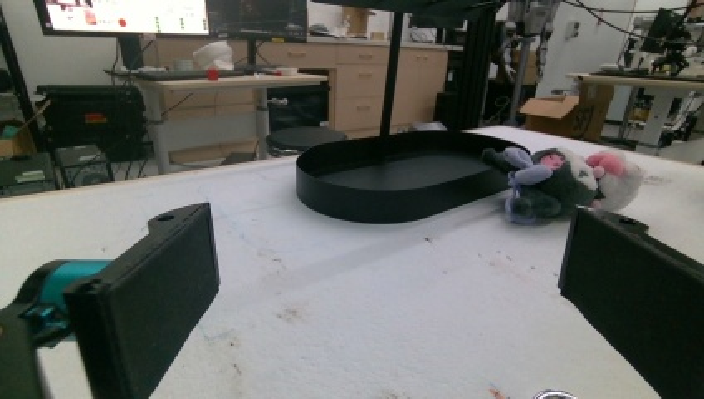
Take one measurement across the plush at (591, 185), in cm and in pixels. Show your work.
Real span ~ 11.1 cm
Edge pixels: (508, 185), (638, 185)
Span in pixels = 638 - 508 = 130 px
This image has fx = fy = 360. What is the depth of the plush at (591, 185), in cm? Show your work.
Depth = focal length * real span / span in pixels = 360 * 11.1 / 130 = 30.7 cm
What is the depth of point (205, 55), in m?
1.648
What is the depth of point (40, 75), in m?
2.400
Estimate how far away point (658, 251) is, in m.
0.065
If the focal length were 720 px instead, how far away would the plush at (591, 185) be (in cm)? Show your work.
Depth = focal length * real span / span in pixels = 720 * 11.1 / 130 = 61.5 cm
